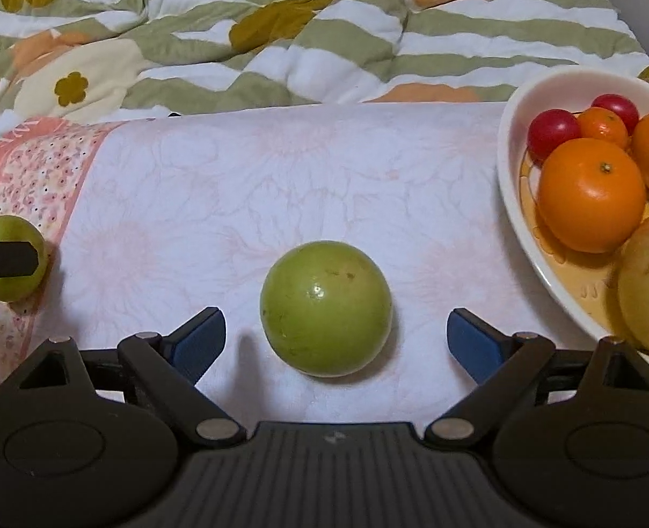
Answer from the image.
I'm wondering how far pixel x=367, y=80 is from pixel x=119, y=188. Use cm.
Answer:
37.9 cm
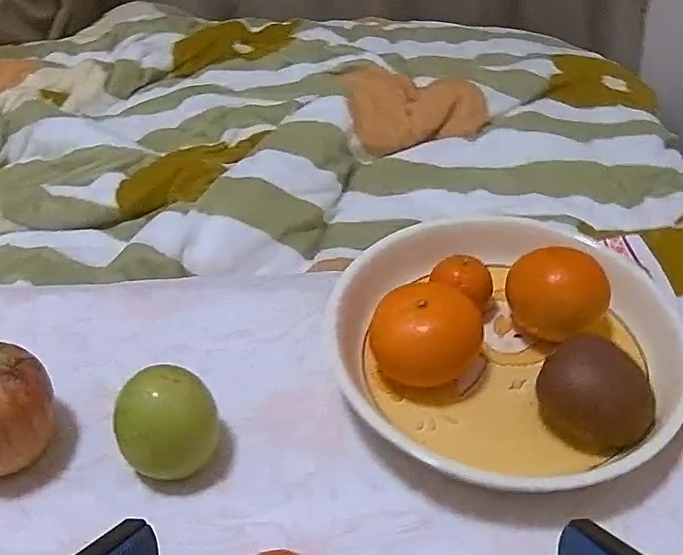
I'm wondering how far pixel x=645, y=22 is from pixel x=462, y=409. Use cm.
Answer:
122.9 cm
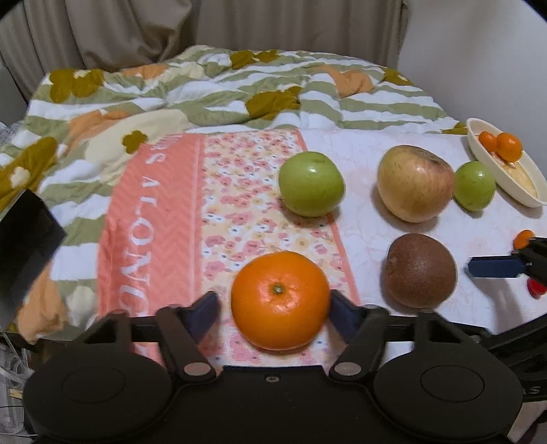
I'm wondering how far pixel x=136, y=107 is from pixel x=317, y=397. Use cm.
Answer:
84.2 cm
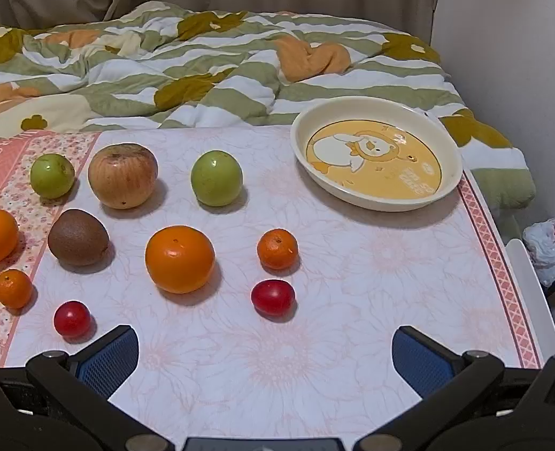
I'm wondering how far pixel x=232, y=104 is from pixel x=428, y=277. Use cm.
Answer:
58.5 cm
